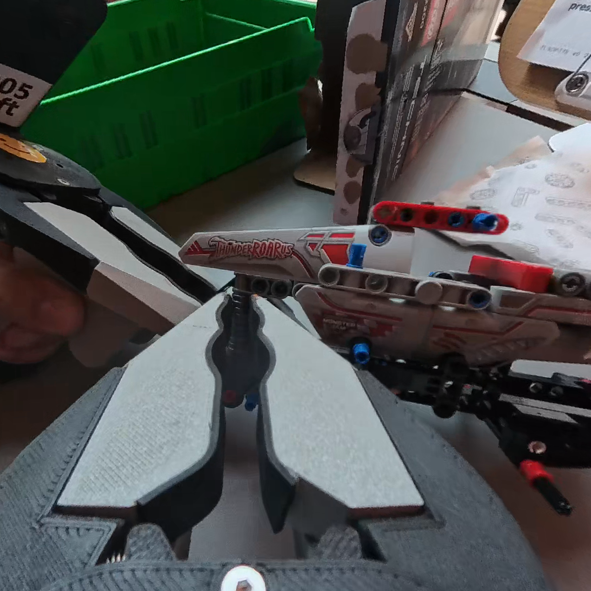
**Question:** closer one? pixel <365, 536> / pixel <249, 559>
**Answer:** pixel <365, 536>

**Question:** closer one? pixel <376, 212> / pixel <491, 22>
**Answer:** pixel <376, 212>

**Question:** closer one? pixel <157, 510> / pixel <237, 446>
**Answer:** pixel <157, 510>

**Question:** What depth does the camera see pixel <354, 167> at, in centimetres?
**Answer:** 27.4 centimetres

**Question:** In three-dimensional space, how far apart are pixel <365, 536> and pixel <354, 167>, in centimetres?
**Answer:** 24.9 centimetres

